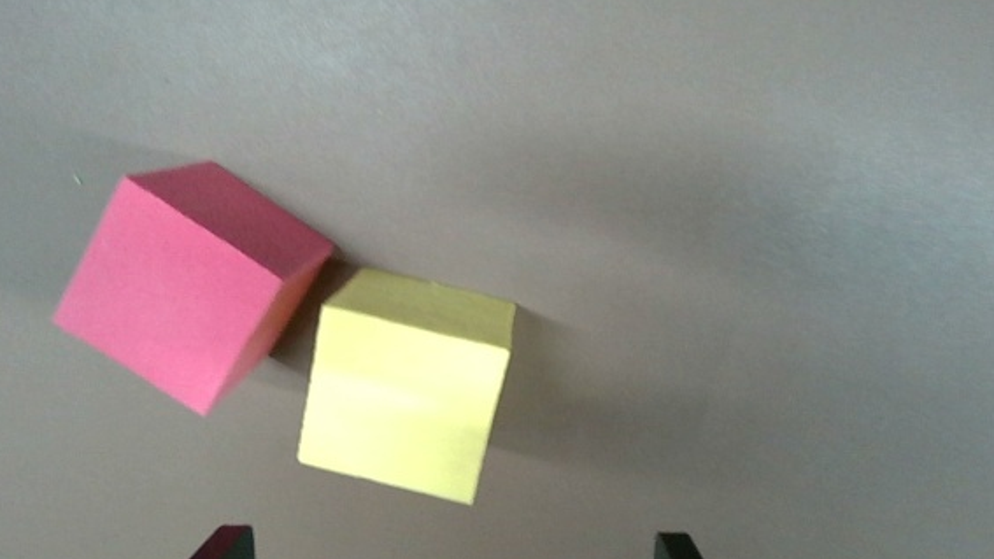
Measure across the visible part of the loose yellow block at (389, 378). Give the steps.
Physical size ≈ 6.4 cm
Opposite edges: (313, 360), (497, 405)
Size in pixels = √((497 − 313)² + (405 − 360)²) = 189 px
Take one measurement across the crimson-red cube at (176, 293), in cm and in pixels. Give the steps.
Physical size ≈ 8.1 cm
Opposite edges: (129, 368), (248, 184)
Size in pixels = √((248 − 129)² + (368 − 184)²) = 219 px
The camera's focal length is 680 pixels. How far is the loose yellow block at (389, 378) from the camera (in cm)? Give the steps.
Distance = focal length × physical size / size in pixels = 680 × 6.4 / 189 = 23.0 cm
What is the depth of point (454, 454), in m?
0.236
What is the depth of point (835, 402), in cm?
28.7
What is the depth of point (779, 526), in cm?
30.5
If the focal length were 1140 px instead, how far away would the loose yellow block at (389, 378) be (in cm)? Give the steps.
Distance = focal length × physical size / size in pixels = 1140 × 6.4 / 189 = 38.6 cm
